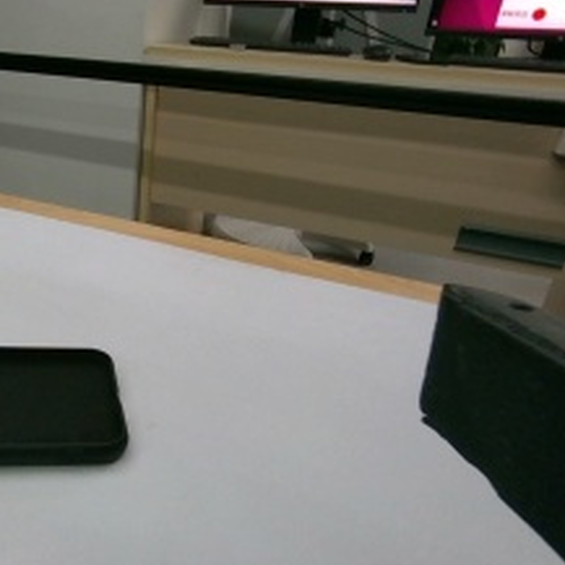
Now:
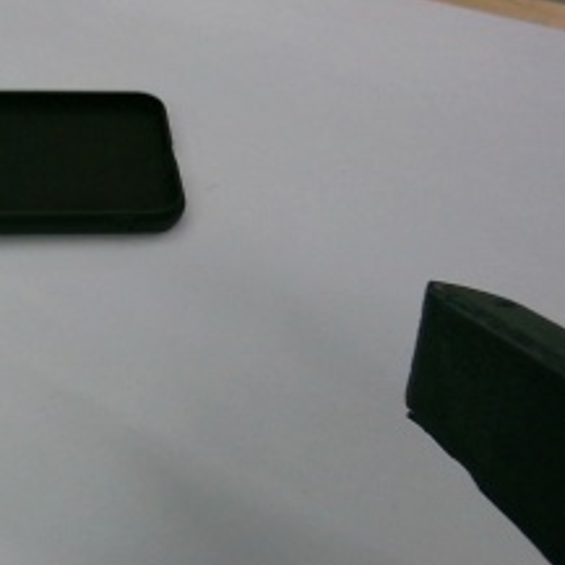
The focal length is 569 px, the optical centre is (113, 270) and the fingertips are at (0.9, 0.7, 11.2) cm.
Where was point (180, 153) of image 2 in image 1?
[125, 398]
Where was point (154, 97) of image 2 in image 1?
[103, 352]
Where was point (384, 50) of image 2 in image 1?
[293, 317]
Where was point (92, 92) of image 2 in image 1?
[51, 348]
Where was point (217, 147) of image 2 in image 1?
[157, 392]
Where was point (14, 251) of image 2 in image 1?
out of view
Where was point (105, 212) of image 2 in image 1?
[58, 445]
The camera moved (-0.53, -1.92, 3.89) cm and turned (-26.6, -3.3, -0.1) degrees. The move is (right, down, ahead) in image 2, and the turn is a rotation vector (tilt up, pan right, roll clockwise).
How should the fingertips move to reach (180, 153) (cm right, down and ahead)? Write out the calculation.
Same point in image 1: (125, 398)
Lens distortion: small
With the camera's turn undone = (125, 398) rotated by (26.6, 3.3, 0.1) degrees = (159, 129)
Disparity in y = 129 - 153 = -24 px
Pixels from centre = 129 - 270 = -141 px
Depth = (focal length × move down - pixels from centre × move ahead) / disparity = (569 × (-1.92) - (-141) × 3.89) / (-24) = (-1092.48 - (-548.49)) / (-24) = -543.99 / (-24) = 22.7 cm
Right of the camera = (x - centre x) × depth / focal length = (180 - 113) × 22.7 / 569 = 2.7 cm
Down from the camera = (y - centre y) × depth / focal length = (153 - 270) × 22.7 / 569 = -4.7 cm
Offset = (right, down, depth) - fingertips = (2.7, -4.7, 22.7) - (0.9, 0.7, 11.2) = (1.8, -5.4, 11.5) cm
Between the fingers? no
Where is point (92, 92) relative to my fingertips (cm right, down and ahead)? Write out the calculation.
Same point in image 1: (51, 348)
Lens distortion: small, but the shift is too small to rely on once the turn is undone
Depth by eye ≈ 24.9 cm
Right of the camera = (x - centre x) × depth / focal length = (92 - 113) × 24.9 / 569 = -0.9 cm
Down from the camera = (y - centre y) × depth / focal length = (92 - 270) × 24.9 / 569 = -7.8 cm
Offset = (right, down, depth) - fingertips = (-0.9, -7.8, 24.9) - (0.9, 0.7, 11.2) = (-1.8, -8.5, 13.7) cm
Between the fingers? no
